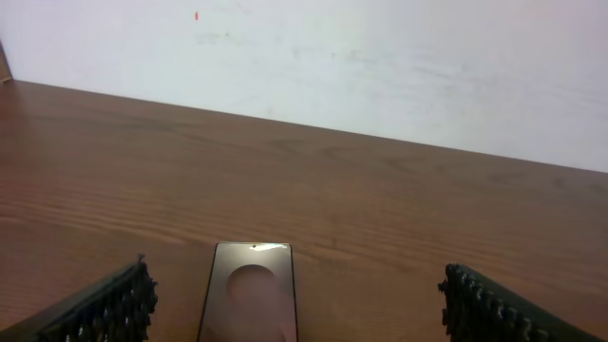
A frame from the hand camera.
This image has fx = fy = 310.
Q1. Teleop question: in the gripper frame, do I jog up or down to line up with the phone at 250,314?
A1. down

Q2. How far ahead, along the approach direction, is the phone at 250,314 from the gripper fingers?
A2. ~4.2 inches

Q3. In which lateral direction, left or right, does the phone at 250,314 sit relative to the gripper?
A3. left

